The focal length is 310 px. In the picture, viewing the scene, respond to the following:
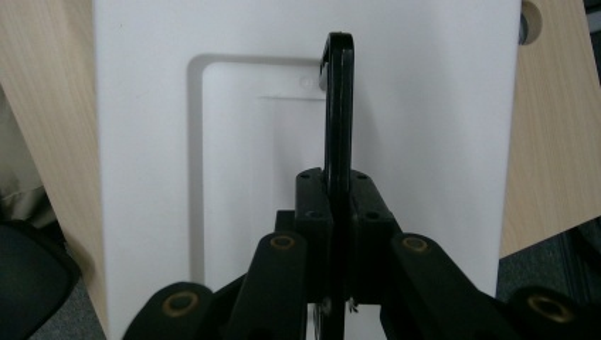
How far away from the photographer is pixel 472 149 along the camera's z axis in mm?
126

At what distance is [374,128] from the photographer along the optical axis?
0.115 m

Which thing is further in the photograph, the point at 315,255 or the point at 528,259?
the point at 528,259

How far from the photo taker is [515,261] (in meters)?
1.232

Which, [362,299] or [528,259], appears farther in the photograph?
[528,259]

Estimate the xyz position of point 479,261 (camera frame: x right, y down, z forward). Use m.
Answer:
(0.079, 0.040, 0.134)

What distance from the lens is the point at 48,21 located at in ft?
0.867

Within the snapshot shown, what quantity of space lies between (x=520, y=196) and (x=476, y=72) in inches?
12.45

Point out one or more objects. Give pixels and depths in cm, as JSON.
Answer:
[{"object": "handle", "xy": [338, 106], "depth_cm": 8.0}]

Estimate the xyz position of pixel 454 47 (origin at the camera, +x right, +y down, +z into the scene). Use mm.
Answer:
(57, -45, 113)

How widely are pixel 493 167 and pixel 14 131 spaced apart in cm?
43.5

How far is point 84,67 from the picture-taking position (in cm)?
27.1

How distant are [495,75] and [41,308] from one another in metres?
0.358

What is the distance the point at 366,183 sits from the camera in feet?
0.307

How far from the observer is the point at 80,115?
27.2cm

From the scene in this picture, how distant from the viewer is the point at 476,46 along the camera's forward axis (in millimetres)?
116

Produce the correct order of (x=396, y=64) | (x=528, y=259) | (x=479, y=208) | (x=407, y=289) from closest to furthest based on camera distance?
(x=407, y=289), (x=396, y=64), (x=479, y=208), (x=528, y=259)

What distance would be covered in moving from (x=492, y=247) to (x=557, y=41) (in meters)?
0.364
